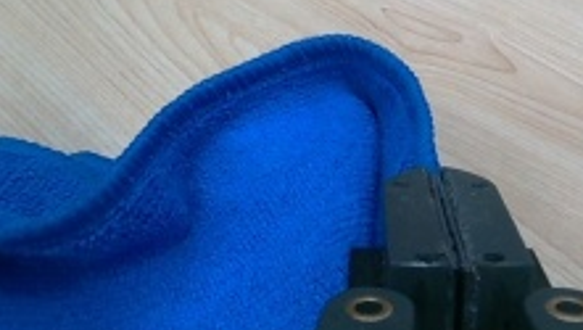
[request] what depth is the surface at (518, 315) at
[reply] Approx. 66 mm.
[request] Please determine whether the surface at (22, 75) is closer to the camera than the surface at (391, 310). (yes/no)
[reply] No.
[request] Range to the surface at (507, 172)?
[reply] Approx. 181 mm.
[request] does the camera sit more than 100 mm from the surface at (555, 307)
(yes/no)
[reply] No.
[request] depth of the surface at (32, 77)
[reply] Approx. 238 mm.
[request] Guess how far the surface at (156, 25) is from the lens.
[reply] Approx. 248 mm.
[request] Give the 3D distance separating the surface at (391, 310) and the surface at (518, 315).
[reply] Approx. 16 mm.
